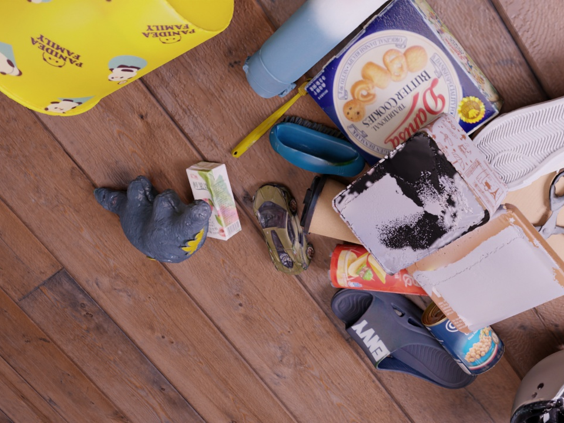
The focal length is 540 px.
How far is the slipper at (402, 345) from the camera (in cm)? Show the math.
Opposite edges: (333, 296), (475, 378)
True size across the view ≈ 26.2 cm
Size in the image = sqrt((475 - 333)^2 + (378 - 296)^2) = 164 px
Depth = focal length * true size / size in the image = 540 * 26.2 / 164 = 86.3 cm
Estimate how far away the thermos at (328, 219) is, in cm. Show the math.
Opposite edges: (330, 176), (330, 237)
True size across the view ≈ 8.9 cm
Size in the image = 237 - 176 = 61 px
Depth = focal length * true size / size in the image = 540 * 8.9 / 61 = 78.8 cm
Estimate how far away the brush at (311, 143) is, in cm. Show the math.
Opposite edges: (269, 132), (365, 164)
True size across the view ≈ 13.9 cm
Size in the image = sqrt((365 - 269)^2 + (164 - 132)^2) = 101 px
Depth = focal length * true size / size in the image = 540 * 13.9 / 101 = 74.3 cm
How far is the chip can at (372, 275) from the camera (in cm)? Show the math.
Opposite edges: (330, 281), (425, 291)
True size across the view ≈ 14.2 cm
Size in the image = sqrt((425 - 330)^2 + (291 - 281)^2) = 96 px
Depth = focal length * true size / size in the image = 540 * 14.2 / 96 = 79.9 cm
